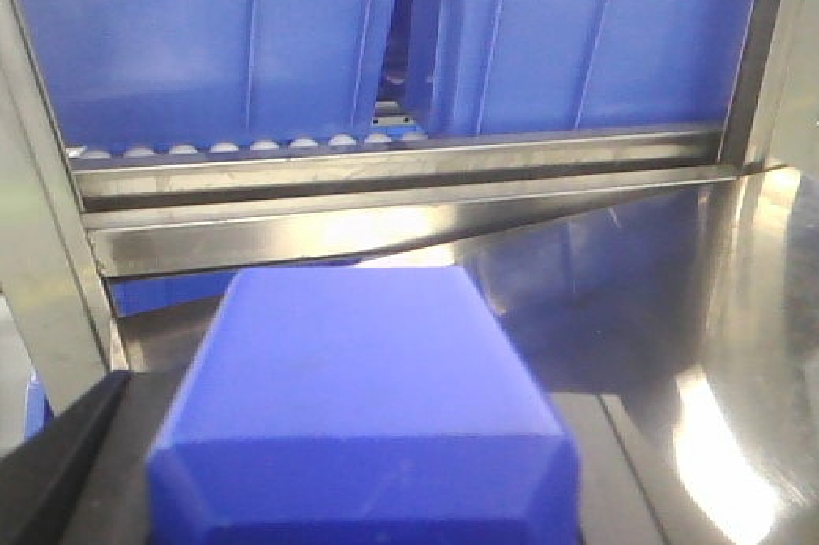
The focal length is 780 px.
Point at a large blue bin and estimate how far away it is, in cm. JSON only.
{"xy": [363, 467], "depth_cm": 7.4}
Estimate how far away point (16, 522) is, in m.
0.07
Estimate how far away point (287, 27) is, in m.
0.62
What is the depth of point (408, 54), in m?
0.71
